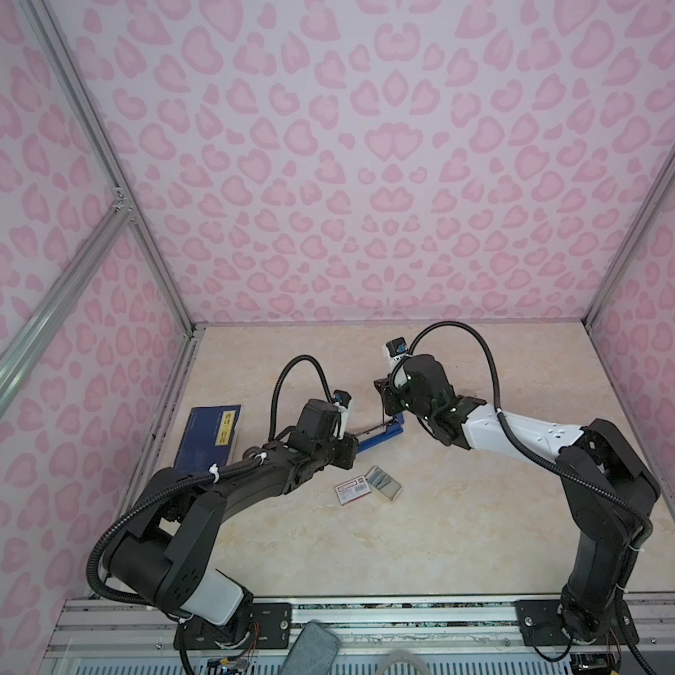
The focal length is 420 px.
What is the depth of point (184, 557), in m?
0.438
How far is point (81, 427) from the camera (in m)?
0.828
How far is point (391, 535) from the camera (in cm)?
85.2
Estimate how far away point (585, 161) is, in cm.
91.6
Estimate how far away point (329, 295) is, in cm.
118.8
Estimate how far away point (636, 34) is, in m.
0.751
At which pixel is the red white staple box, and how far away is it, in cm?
(348, 491), 89.9 cm
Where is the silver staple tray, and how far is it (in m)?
(376, 476), 0.927 m
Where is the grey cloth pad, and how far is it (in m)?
(314, 640), 0.705 m
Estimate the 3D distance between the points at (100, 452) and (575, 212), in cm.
119.6
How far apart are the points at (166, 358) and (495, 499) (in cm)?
92.4
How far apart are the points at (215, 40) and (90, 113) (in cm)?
27.9
